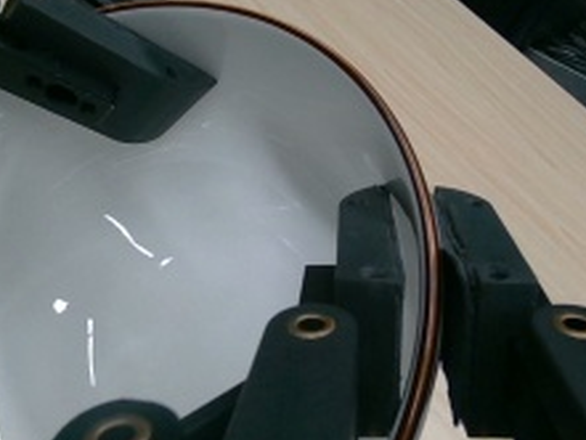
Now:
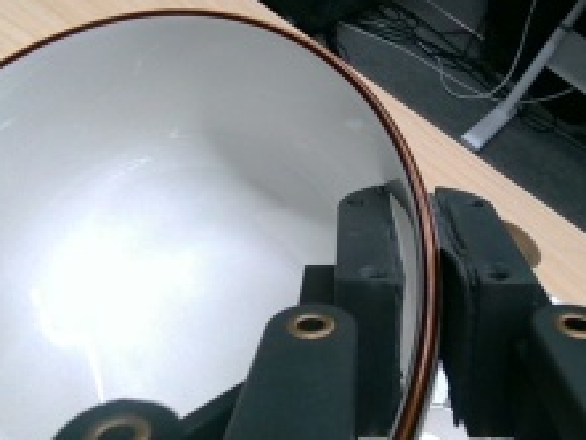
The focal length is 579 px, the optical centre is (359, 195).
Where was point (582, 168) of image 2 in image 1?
out of view
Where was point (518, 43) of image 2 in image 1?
out of view
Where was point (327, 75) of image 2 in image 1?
moved
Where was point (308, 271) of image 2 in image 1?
on the gripper
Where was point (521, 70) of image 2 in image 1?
out of view
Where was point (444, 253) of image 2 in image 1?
on the gripper
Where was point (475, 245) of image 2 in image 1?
on the gripper
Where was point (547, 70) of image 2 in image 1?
out of view
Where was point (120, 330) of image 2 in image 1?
out of view
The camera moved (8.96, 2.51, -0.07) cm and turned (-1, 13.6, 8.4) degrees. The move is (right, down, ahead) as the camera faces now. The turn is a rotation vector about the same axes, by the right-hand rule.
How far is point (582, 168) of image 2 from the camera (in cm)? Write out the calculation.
In image 1: out of view, so can't triangulate
Depth by eye ~ 216.2 cm
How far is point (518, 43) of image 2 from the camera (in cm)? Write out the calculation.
In image 1: out of view, so can't triangulate
Depth by eye ~ 214.0 cm
